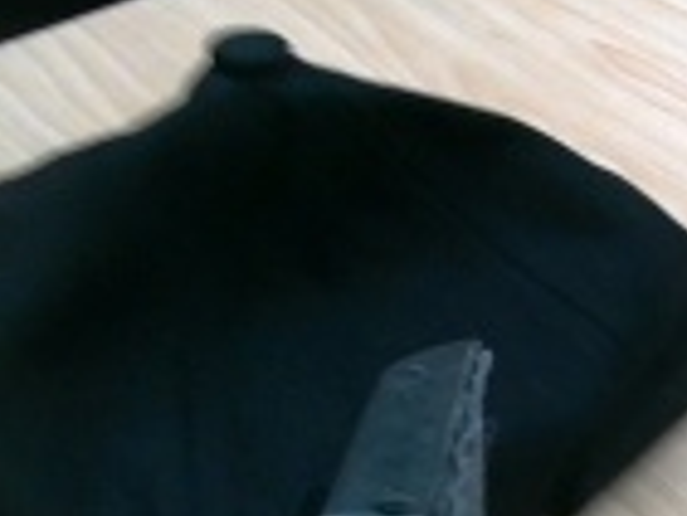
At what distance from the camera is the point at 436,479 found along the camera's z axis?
3.00 inches

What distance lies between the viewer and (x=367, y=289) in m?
0.26

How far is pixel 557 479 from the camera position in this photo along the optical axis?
230 mm

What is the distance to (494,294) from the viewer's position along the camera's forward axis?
0.815ft

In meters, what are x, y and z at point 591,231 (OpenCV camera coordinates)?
(0.061, -0.007, 0.254)

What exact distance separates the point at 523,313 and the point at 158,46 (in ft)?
0.84

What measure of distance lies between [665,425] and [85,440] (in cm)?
13.4

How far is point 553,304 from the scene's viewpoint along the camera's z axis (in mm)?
243

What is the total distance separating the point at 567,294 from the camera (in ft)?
0.80

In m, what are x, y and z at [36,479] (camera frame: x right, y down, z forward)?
(-0.062, 0.047, 0.234)

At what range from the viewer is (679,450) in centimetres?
25.9

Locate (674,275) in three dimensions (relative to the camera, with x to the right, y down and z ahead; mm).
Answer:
(80, 4, 246)

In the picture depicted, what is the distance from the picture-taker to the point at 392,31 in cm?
44.4

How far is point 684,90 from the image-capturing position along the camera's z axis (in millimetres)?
388

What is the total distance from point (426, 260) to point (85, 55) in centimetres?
24.4
